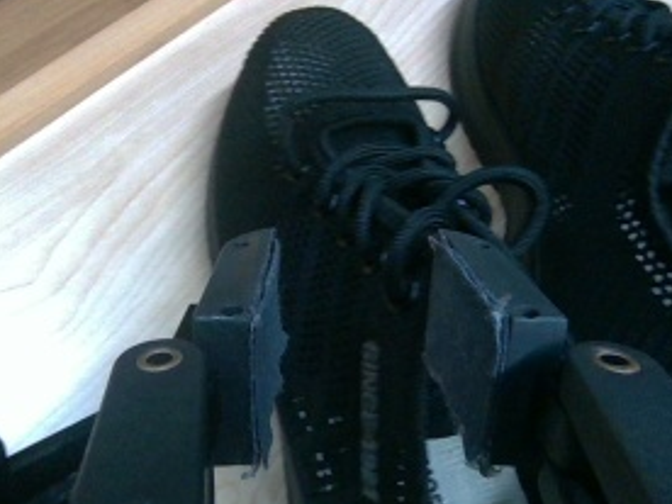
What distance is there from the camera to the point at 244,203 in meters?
0.201

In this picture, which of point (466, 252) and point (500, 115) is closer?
point (466, 252)

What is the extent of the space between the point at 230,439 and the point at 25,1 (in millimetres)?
288

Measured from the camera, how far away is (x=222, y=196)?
213 mm

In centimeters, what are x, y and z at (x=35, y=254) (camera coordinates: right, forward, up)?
(-13.0, 22.1, -0.1)

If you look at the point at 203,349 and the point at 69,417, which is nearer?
the point at 203,349

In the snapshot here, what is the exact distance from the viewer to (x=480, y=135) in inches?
10.49

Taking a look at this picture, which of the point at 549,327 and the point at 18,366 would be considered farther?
the point at 18,366

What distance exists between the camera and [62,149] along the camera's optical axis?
0.243 meters

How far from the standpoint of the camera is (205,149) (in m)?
0.254

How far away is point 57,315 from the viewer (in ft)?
0.695

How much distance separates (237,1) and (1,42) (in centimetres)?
12.4

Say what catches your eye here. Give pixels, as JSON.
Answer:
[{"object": "black mesh shoe", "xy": [339, 210]}]

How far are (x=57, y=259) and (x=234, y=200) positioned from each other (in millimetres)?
85

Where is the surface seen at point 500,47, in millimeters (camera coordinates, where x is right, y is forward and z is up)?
(78, 257, 97)

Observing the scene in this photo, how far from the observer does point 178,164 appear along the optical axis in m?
0.249

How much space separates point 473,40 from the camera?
0.909 feet

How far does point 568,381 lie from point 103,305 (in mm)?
193
